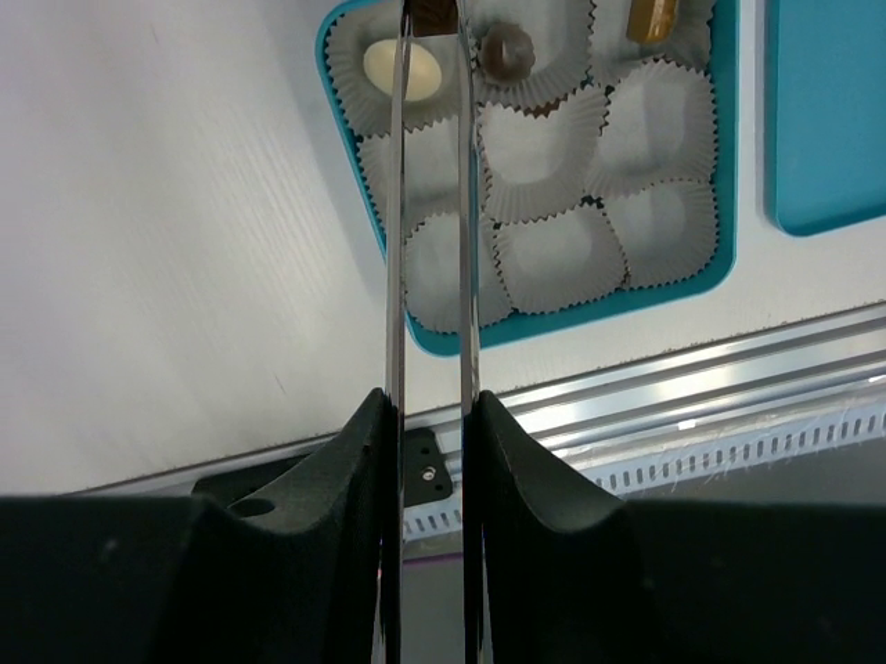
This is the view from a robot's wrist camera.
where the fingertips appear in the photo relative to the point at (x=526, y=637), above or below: above
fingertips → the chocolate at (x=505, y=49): 203 mm
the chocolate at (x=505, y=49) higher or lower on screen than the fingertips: higher
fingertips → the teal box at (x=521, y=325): 187 mm
